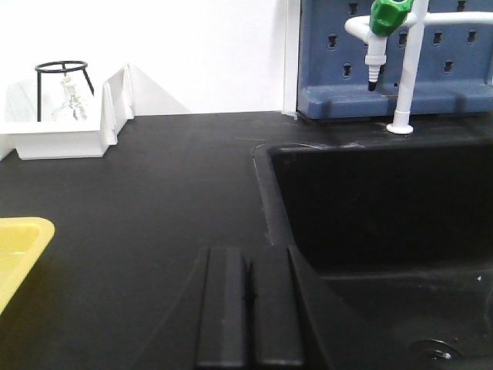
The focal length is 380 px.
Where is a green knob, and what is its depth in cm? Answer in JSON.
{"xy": [389, 15], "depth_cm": 42.3}
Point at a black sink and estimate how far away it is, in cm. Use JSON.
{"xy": [385, 209], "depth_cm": 70.3}
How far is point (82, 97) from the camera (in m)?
0.669
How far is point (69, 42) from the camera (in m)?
0.745
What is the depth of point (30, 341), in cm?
30.3
